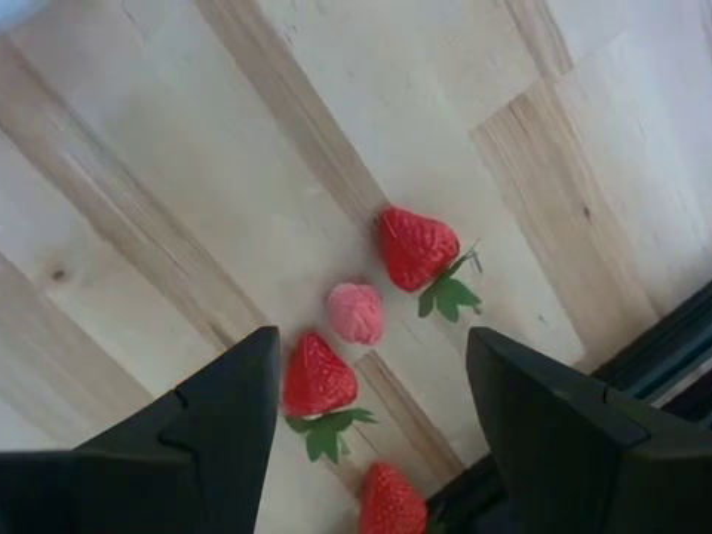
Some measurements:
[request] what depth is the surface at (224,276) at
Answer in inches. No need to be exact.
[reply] Approx. 8 in.
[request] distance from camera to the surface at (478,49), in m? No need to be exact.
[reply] Approx. 0.20 m.
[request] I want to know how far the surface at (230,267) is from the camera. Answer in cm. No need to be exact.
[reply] Approx. 20 cm.
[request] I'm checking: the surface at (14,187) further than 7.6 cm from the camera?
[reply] Yep.
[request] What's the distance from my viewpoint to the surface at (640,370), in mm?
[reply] Approx. 254 mm.
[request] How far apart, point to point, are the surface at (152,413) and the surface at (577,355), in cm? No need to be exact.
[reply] Approx. 24 cm.
